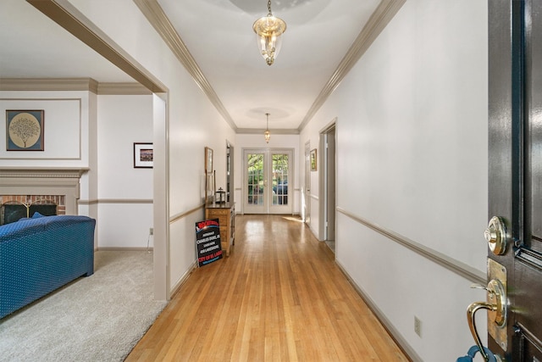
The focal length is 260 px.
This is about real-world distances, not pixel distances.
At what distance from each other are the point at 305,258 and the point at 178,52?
3.26 meters

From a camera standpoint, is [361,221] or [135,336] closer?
[135,336]

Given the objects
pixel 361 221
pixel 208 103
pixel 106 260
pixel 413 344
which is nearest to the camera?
pixel 413 344

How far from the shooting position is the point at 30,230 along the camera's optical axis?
2387 mm

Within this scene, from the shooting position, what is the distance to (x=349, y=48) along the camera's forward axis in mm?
2922

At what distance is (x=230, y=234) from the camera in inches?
167

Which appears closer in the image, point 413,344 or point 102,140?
point 413,344

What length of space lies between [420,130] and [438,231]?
0.66m

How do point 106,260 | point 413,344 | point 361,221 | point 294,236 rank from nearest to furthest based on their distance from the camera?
1. point 413,344
2. point 361,221
3. point 106,260
4. point 294,236

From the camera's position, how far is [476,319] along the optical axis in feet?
4.17

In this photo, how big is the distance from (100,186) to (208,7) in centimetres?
345

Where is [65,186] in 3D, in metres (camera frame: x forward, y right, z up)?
(3.96, -3.18, -0.08)

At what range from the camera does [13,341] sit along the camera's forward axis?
1.94 meters

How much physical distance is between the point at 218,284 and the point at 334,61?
3.10 metres

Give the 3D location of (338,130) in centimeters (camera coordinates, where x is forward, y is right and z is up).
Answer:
(363, 95, 71)

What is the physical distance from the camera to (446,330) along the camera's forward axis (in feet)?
4.67

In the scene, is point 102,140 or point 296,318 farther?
point 102,140

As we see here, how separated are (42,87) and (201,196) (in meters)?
2.95

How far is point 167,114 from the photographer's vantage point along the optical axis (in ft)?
8.54

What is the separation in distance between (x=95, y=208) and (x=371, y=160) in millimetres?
4261

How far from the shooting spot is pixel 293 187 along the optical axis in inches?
320

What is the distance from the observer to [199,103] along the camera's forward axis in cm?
388

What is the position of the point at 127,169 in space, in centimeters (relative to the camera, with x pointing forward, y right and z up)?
(428, -240, 20)
